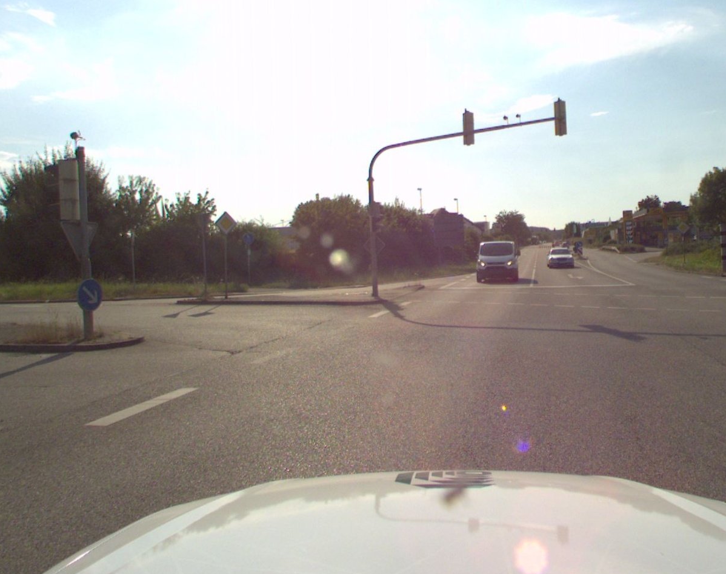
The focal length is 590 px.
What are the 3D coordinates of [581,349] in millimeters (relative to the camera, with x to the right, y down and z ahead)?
(3364, 939, 8681)

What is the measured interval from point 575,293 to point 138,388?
49.6 feet

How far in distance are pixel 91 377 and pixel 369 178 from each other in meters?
14.4

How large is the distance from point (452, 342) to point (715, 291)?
484 inches

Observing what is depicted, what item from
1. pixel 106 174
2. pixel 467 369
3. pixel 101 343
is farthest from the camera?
pixel 106 174

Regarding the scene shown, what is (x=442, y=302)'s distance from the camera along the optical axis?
1787 cm

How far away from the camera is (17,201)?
4839 centimetres

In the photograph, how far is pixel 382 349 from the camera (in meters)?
9.43

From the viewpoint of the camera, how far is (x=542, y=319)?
12.3 metres

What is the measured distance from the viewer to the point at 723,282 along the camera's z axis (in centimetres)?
2165

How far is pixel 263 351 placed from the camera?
9.83 meters

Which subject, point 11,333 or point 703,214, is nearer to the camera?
point 11,333

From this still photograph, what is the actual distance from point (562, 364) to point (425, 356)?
2.01 metres

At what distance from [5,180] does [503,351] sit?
5066 centimetres

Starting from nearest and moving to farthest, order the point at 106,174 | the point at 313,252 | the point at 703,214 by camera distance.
the point at 313,252
the point at 106,174
the point at 703,214

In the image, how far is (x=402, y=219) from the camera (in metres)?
45.0

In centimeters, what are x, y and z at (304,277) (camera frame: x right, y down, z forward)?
(-345, -66, 3799)

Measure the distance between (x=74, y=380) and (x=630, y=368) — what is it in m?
7.15

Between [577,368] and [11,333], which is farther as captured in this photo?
[11,333]

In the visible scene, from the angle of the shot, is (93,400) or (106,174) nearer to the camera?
(93,400)

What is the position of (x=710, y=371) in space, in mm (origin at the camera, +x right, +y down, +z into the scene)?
(4224, 1022, 6713)

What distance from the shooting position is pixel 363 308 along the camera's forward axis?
16828mm

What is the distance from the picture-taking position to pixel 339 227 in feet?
131
